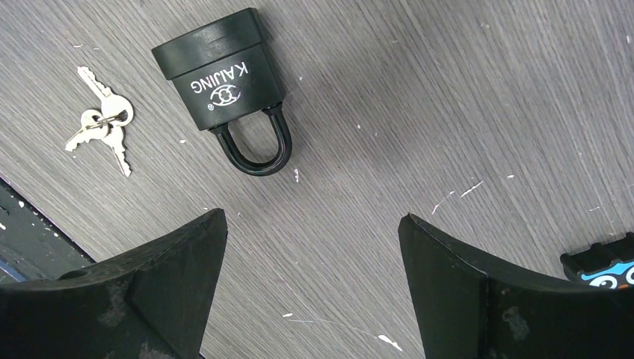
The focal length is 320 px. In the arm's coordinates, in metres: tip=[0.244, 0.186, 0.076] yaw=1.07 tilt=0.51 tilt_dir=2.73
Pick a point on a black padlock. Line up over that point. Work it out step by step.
Black padlock: at (214, 61)
Going straight down, the gripper lands at: (319, 169)
Error right in the picture ≈ -0.051 m
Error up in the picture ≈ 0.067 m
Picture right, in the arm's axes = (cos(yaw), sin(yaw)) = (cos(1.07), sin(1.07)) = (0.480, 0.877)
Picture up, in the arm's axes = (-sin(yaw), cos(yaw)) = (-0.877, 0.480)
Move = error right × picture right + error up × picture up = -0.051 × (0.480, 0.877) + 0.067 × (-0.877, 0.480) = (-0.083, -0.013) m
New position = tip + move = (0.244, 0.186) + (-0.083, -0.013) = (0.161, 0.173) m
Distance to move = √((-0.083)² + (-0.013)²) = 0.084 m
Lined up before the move (within 0.02 m)? 0.084 ≥ 0.02, so no
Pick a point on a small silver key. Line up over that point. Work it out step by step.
Small silver key: at (91, 116)
Going straight down, the gripper lands at: (319, 169)
Error right in the picture ≈ -0.144 m
Error up in the picture ≈ 0.033 m
Picture right, in the arm's axes = (cos(yaw), sin(yaw)) = (cos(1.07), sin(1.07)) = (0.480, 0.877)
Picture up, in the arm's axes = (-sin(yaw), cos(yaw)) = (-0.877, 0.480)
Move = error right × picture right + error up × picture up = -0.144 × (0.480, 0.877) + 0.033 × (-0.877, 0.480) = (-0.098, -0.110) m
New position = tip + move = (0.244, 0.186) + (-0.098, -0.110) = (0.146, 0.076) m
Distance to move = √((-0.098)² + (-0.110)²) = 0.147 m
Lined up before the move (within 0.02 m)? 0.147 ≥ 0.02, so no
